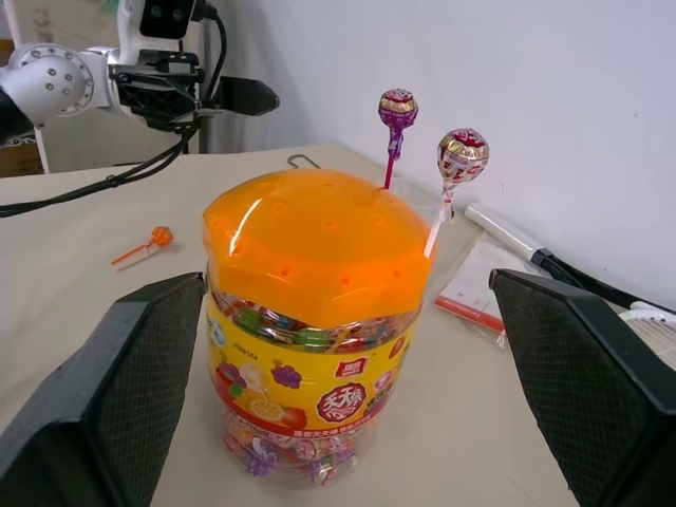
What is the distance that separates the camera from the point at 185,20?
1.072 feet

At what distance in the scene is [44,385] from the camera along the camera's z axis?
60mm

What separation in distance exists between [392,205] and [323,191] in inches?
1.69

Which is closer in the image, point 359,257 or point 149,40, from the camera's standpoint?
point 359,257

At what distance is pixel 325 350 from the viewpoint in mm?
225

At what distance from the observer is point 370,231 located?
0.225 meters

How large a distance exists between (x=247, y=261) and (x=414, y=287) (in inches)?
3.54

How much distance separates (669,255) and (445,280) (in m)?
0.296

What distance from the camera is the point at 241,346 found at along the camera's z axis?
23.9cm

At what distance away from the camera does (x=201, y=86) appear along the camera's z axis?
0.350 metres

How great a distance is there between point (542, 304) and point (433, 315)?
0.430 metres

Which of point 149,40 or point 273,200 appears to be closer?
point 273,200

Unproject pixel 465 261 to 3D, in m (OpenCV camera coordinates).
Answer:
(0.196, 0.014, 0.609)

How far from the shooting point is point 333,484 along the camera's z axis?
12.45 inches

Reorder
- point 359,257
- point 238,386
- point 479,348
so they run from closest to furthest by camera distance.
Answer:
point 359,257, point 238,386, point 479,348

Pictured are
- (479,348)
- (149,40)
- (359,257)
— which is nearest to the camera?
(359,257)

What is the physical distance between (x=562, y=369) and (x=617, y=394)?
0.040ft

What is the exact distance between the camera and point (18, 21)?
0.901m

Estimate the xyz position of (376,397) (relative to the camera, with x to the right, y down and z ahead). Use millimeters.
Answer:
(29, 94, 269)

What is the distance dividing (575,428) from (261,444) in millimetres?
262

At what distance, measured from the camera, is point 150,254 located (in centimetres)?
51.6

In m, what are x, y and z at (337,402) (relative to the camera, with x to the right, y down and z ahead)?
(0.004, 0.091, 0.251)

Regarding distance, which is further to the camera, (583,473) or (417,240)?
(417,240)
